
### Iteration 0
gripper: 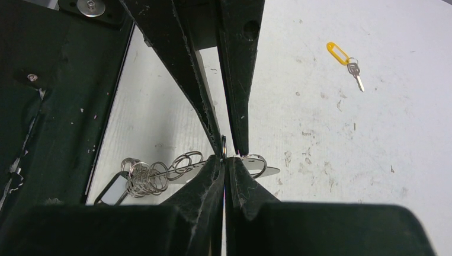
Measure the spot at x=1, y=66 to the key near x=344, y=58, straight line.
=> 0.470 meters
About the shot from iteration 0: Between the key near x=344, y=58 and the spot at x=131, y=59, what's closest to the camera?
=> the spot at x=131, y=59
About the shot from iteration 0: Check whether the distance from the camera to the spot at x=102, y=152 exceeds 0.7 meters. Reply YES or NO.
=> NO

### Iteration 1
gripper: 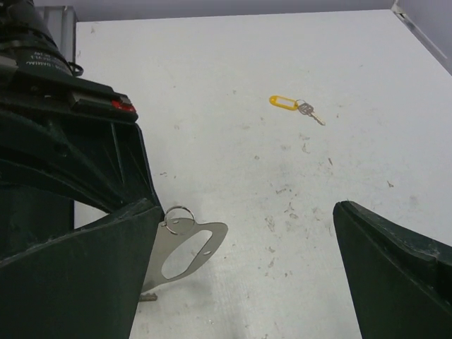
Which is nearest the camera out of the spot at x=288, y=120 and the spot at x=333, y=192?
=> the spot at x=333, y=192

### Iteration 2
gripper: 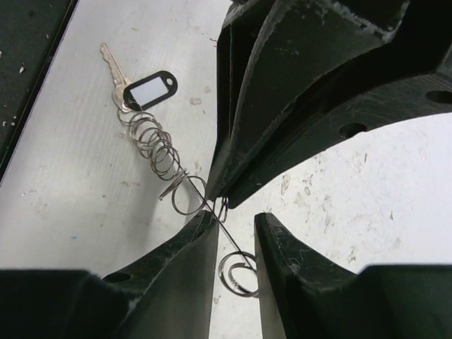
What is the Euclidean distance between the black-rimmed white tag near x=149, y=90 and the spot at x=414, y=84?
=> 0.225 meters
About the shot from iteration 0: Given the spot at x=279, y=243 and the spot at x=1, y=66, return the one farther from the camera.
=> the spot at x=1, y=66
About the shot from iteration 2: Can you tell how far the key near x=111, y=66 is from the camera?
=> 0.248 meters
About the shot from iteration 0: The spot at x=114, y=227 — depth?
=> 0.033 meters
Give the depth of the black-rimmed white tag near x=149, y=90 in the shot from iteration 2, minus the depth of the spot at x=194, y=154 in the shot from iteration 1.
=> -0.173 meters
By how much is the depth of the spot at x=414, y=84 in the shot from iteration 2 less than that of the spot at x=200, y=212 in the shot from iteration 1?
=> 0.319 meters
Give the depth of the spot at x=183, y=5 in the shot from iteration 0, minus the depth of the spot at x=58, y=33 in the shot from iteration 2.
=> -0.116 meters
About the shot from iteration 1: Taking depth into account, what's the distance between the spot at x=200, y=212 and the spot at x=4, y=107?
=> 0.247 meters
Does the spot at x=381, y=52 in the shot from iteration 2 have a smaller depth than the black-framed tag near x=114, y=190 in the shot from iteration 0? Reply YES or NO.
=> YES
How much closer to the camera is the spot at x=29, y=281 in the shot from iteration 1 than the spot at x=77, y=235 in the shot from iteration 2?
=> 0.163 meters
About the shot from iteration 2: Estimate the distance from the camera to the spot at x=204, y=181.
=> 0.283 meters
